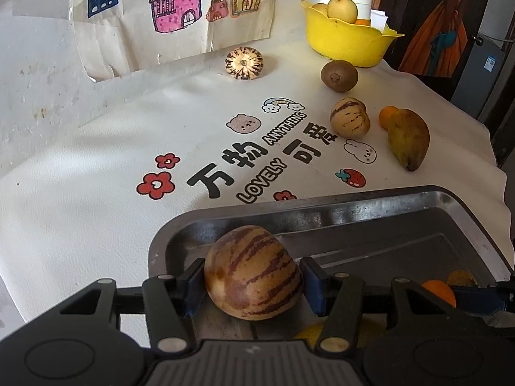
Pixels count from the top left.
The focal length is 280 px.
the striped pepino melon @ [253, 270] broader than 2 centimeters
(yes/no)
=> Yes.
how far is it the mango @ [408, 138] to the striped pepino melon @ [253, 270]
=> 24.6 centimeters.
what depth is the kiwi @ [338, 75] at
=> 36.3 centimeters.
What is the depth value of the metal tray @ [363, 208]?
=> 22.1 centimeters.
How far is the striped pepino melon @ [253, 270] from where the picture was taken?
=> 12.1 centimeters.
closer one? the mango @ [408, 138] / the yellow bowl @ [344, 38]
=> The mango.
